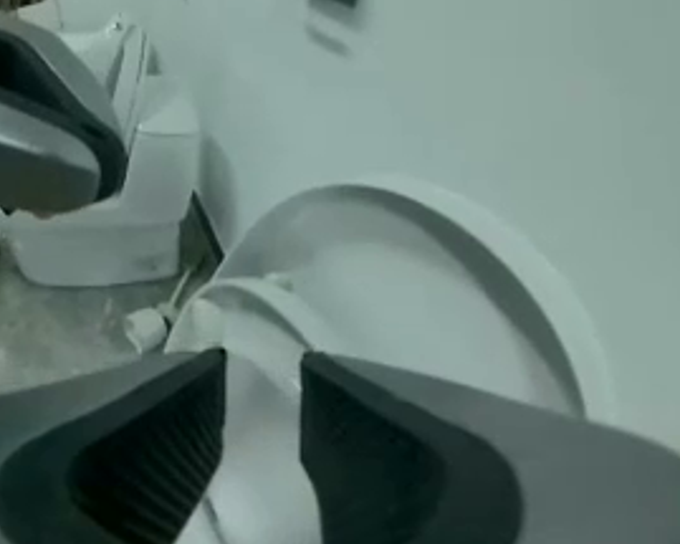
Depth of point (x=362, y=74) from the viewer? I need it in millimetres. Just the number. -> 555
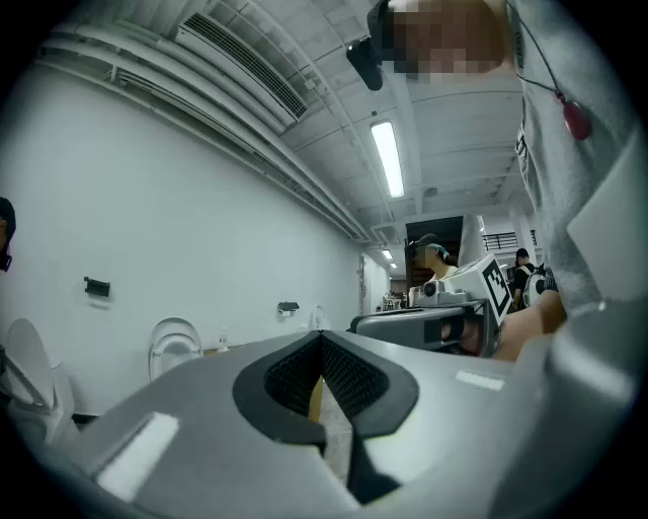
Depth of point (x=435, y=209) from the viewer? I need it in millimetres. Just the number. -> 2455
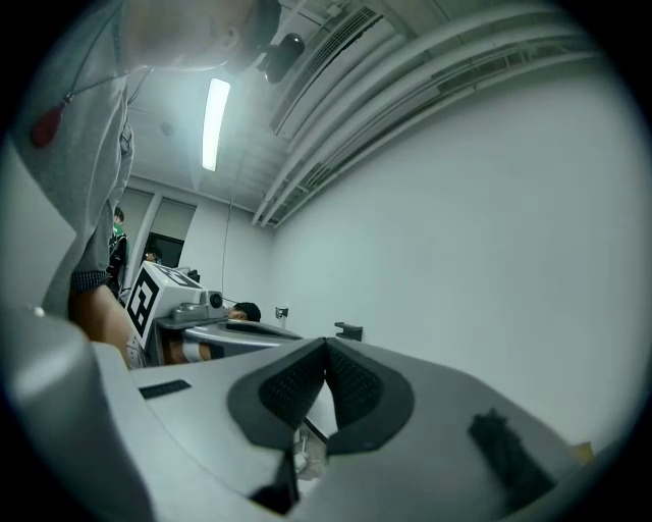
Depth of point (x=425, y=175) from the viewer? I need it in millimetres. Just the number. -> 774
